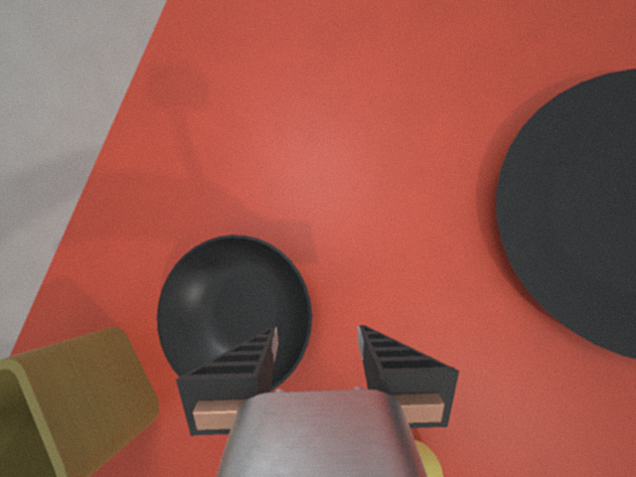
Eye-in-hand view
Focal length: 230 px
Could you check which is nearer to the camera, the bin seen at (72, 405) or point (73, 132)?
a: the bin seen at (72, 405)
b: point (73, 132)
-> a
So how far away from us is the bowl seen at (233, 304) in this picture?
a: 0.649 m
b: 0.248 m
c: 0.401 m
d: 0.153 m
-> b
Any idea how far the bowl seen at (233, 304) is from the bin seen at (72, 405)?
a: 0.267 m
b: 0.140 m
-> b
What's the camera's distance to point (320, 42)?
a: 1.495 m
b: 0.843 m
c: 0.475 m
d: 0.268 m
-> d
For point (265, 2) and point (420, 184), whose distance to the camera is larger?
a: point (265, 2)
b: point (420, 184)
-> a
